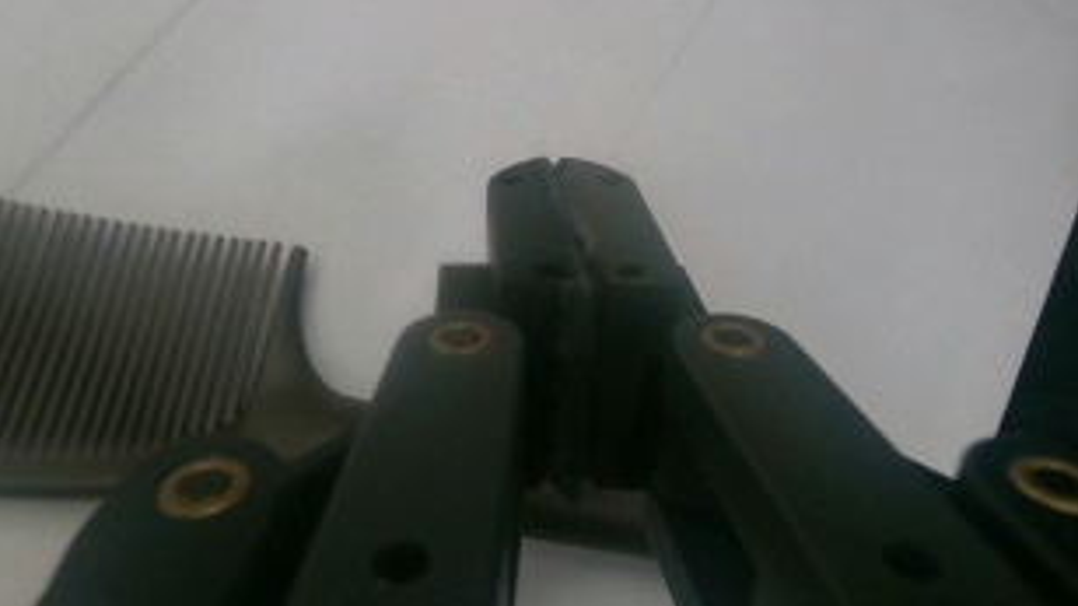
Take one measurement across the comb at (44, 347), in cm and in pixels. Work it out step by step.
True size: about 5.0 cm
Edges: (16, 491), (71, 216)
Size in pixels = sqrt((71 - 16)^2 + (491 - 216)^2) = 280 px
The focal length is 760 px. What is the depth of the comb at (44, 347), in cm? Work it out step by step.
Depth = focal length * true size / size in pixels = 760 * 5.0 / 280 = 13.6 cm
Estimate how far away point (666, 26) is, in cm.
18.2
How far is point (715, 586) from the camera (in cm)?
7.3
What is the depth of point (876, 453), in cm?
6.5
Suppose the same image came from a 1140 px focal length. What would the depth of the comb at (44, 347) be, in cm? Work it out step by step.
Depth = focal length * true size / size in pixels = 1140 * 5.0 / 280 = 20.4 cm
